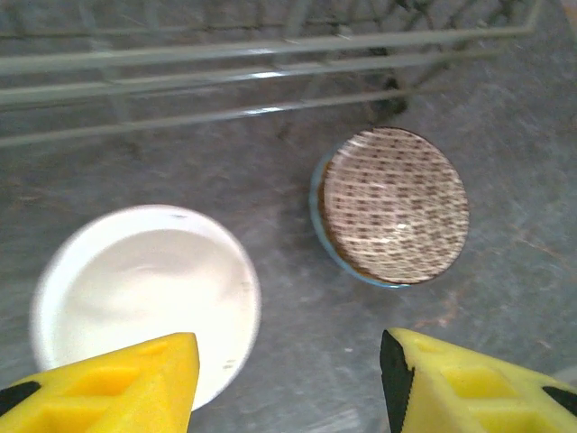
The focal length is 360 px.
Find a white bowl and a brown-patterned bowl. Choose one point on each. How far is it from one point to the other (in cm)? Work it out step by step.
White bowl: pixel (147, 272), depth ≈ 22.9 cm
Brown-patterned bowl: pixel (391, 209), depth ≈ 30.8 cm
Gap across the image ≈ 18.7 cm
Depth gap = 30.8 − 22.9 = 7.9 cm
Straight-line distance = √(gap across the image² + depth gap²) = √(18.7² + 7.9²) = 20.3 cm
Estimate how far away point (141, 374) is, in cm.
6.9
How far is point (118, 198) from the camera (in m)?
0.275
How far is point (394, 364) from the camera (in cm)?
8.1
